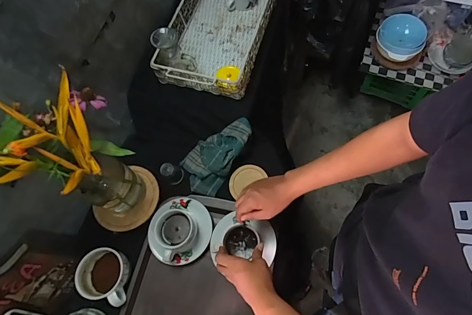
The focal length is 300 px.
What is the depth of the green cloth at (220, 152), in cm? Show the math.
Opposite edges: (242, 117), (198, 194)
Actual size ≈ 22.7 cm
Size in the image = √((242 - 198)² + (194 - 117)²) = 89 px
Distance from the camera = focal length × actual size / size in the image = 300 × 22.7 / 89 = 76.5 cm
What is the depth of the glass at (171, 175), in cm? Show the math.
Opposite edges: (159, 173), (184, 173)
Actual size ≈ 6.1 cm
Size in the image = 184 - 159 = 25 px
Distance from the camera = focal length × actual size / size in the image = 300 × 6.1 / 25 = 73.2 cm
